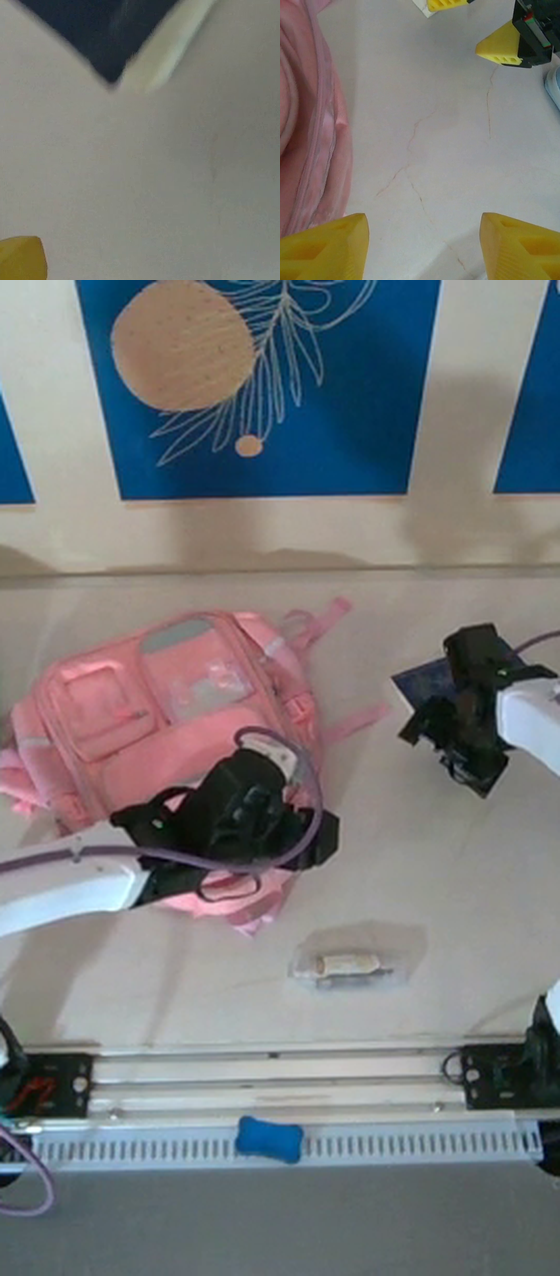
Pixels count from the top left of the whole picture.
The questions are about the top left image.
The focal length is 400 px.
Tell me the distance from the camera to the spot at [112, 30]. In meters, please.
Estimated at 0.102 metres.
Which of the spot at [135, 89] or the spot at [104, 248] is the shorter distance from the camera?
Looks like the spot at [135, 89].
the depth at the spot at [116, 127] in meters?
Close to 0.130 metres.
If I'm looking through this camera, how far away is the spot at [176, 43] in meters?
Depth: 0.111 metres.
Camera-to-spot at [183, 149] range in meters?
That's 0.123 metres.
At what distance from the camera does the spot at [234, 191] appear in meters?
About 0.120 metres from the camera.
Say how far the spot at [104, 248] is from the spot at [135, 89]. In meters, please.
Just about 0.062 metres.
What is the distance between the spot at [234, 191] and the spot at [116, 127], measured point to point in meters?
The distance is about 0.042 metres.
